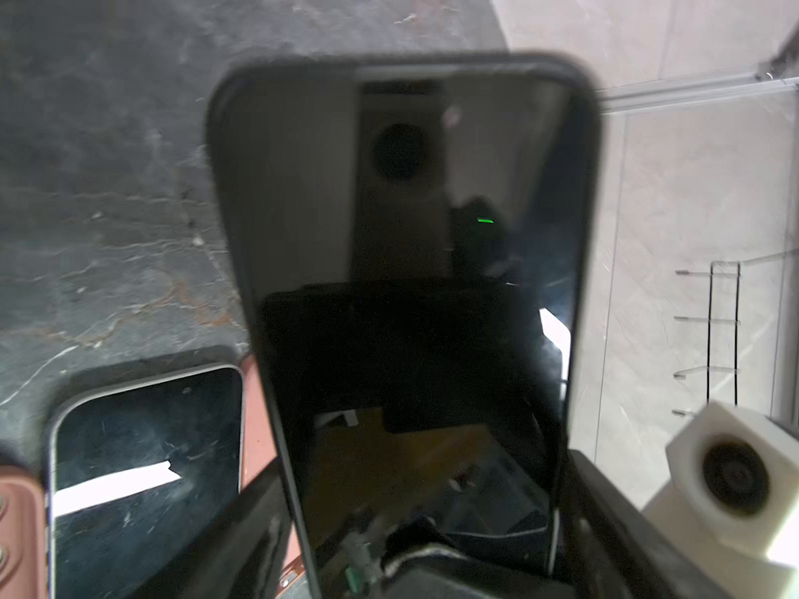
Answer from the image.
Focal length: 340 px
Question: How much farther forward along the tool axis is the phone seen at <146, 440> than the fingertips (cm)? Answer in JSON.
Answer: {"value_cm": 4}

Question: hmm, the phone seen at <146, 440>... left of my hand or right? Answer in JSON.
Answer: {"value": "left"}

